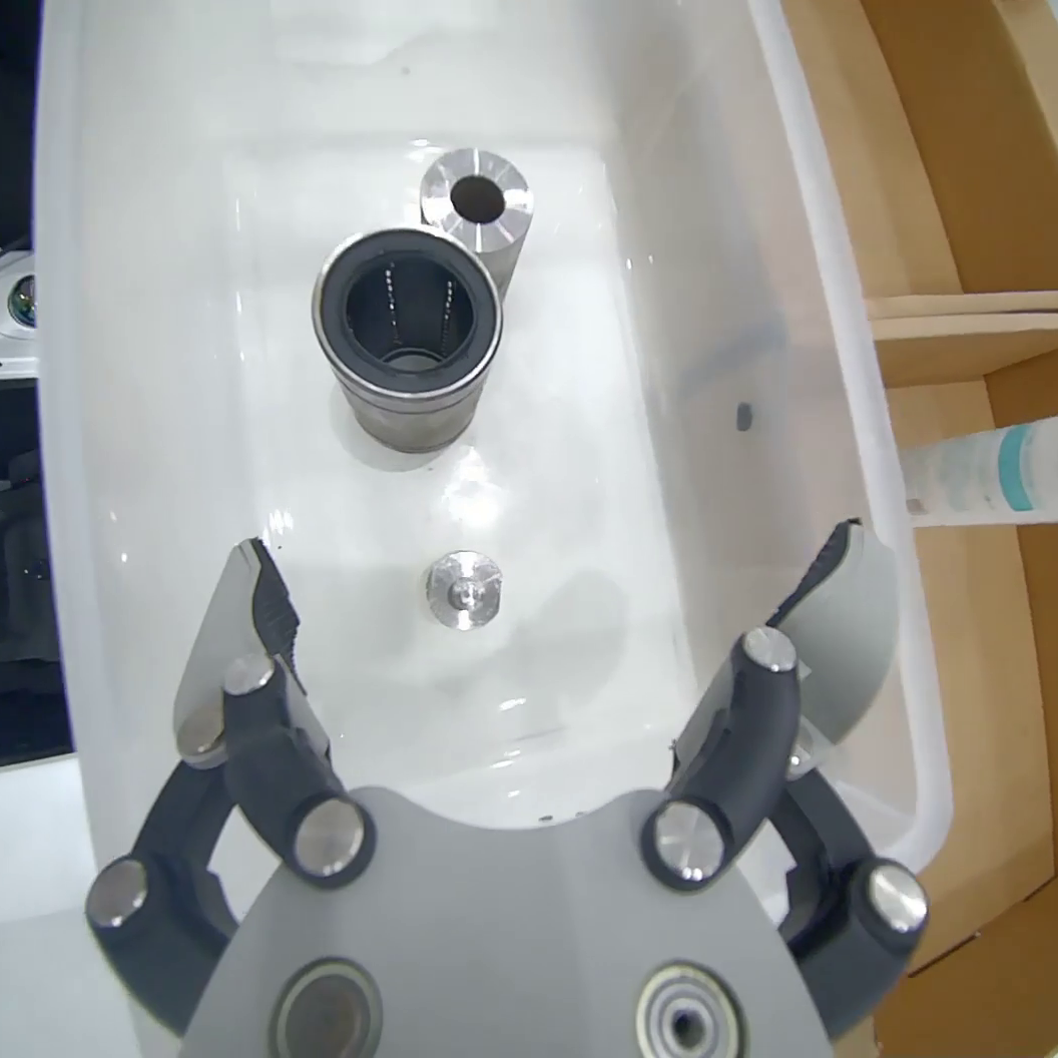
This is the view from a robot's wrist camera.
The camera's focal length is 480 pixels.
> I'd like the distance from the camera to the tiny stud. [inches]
7.6 inches.
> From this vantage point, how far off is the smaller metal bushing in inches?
6.3 inches.
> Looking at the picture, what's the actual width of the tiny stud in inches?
1.2 inches.
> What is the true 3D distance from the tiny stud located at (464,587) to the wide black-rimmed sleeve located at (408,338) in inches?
3.9 inches.
